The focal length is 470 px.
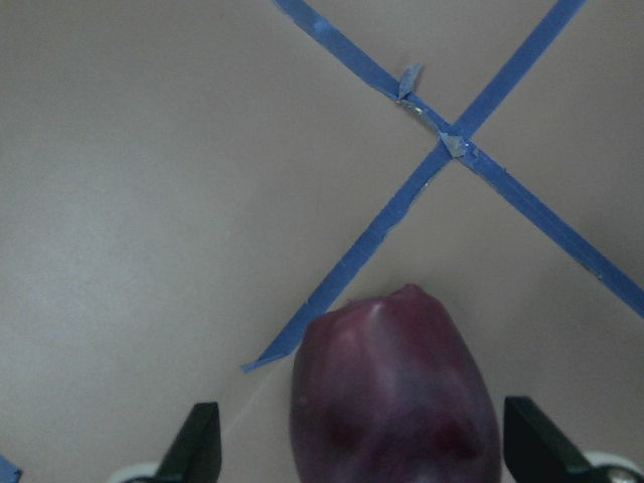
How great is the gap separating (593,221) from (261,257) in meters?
0.153

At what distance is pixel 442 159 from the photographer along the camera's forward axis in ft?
0.691

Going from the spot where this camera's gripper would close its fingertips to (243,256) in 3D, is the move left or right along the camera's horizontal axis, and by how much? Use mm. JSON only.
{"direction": "left", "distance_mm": 48}

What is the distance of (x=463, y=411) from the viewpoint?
17.0 centimetres

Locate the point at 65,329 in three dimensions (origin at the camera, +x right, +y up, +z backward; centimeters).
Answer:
(-11.3, -3.9, -20.5)

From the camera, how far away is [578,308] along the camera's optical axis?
21.6 cm

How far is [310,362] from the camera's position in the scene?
19.3 centimetres

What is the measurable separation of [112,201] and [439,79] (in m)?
0.154

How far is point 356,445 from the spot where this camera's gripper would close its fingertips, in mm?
21

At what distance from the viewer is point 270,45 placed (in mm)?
206

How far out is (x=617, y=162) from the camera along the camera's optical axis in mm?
215

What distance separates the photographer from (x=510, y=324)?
0.215m

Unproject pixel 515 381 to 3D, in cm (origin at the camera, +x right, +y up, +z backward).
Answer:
(8.8, -6.5, -21.5)

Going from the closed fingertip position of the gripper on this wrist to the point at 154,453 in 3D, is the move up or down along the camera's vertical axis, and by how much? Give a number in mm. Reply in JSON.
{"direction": "down", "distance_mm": 37}

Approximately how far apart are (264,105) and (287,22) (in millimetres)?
38

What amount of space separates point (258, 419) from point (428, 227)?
0.377 ft

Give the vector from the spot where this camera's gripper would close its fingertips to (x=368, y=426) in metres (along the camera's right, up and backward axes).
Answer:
(0.005, -0.010, -0.011)

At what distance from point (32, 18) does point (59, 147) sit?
5.7 cm

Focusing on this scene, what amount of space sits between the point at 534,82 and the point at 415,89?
0.181ft

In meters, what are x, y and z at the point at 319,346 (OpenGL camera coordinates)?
(-0.002, -0.043, -0.193)

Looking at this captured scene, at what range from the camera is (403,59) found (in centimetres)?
20.9

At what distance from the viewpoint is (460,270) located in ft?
0.698
